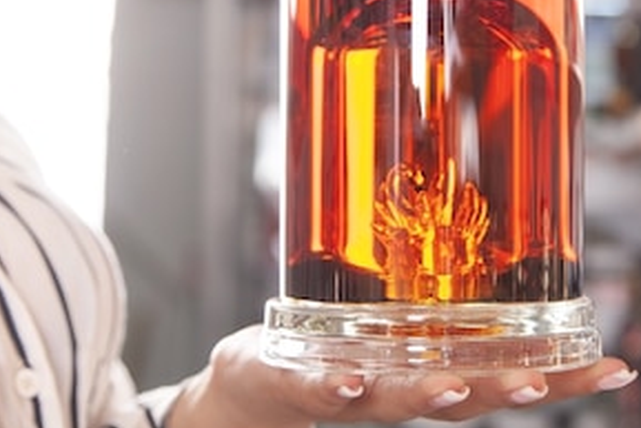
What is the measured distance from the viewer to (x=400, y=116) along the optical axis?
28.0 inches

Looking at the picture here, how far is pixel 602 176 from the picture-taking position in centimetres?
307

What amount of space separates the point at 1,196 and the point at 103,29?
4.26 feet

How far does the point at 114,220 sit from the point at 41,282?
10.8ft

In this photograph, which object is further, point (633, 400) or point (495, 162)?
point (633, 400)

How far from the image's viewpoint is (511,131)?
714mm

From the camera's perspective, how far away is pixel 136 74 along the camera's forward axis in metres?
4.38

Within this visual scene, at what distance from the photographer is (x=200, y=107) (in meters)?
4.35

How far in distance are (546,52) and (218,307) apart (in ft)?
10.6

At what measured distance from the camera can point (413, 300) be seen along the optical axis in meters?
0.70

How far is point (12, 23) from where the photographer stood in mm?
1739

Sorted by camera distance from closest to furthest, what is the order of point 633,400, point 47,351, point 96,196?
point 47,351 → point 96,196 → point 633,400

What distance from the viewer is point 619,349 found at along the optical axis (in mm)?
2802

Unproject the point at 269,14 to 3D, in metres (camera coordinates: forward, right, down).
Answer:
(3.92, -0.13, -0.49)

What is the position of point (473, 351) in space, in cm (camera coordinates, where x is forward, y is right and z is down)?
(68, 6, 6)

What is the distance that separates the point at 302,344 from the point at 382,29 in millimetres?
145

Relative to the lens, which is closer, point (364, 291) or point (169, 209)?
point (364, 291)

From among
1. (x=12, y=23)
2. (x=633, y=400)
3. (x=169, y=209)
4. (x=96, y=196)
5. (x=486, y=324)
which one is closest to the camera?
(x=486, y=324)

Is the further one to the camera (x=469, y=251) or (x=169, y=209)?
(x=169, y=209)

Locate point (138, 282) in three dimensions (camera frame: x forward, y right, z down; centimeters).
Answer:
(415, -46, 17)

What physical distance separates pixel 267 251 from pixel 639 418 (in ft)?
4.71

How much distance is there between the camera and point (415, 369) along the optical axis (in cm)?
68

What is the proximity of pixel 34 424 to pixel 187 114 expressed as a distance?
3.48 m
